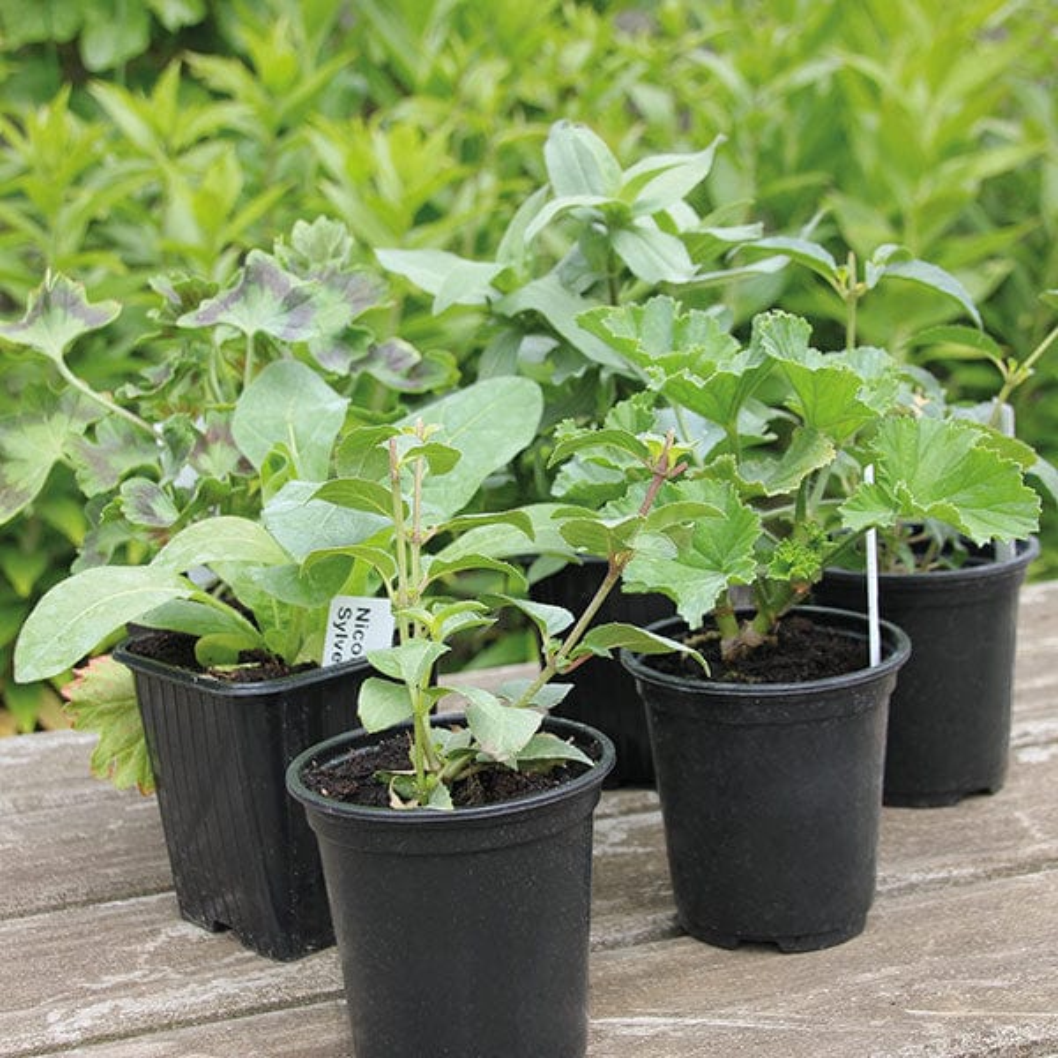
closer to viewer the white plastic label stake seen at [873, 586] vs the plastic pot rim seen at [459, 812] - The plastic pot rim.
closer to viewer point [350, 783] vs point [175, 646] - Point [350, 783].
the nicotiana plant seen at [258, 549] observed depth - 0.74 metres.
point [69, 849] distance from lens - 0.85 metres.
the black plastic plant pot seen at [771, 794] depth (from camera) - 0.75 metres.
point [298, 305] camera distance - 0.83 metres.
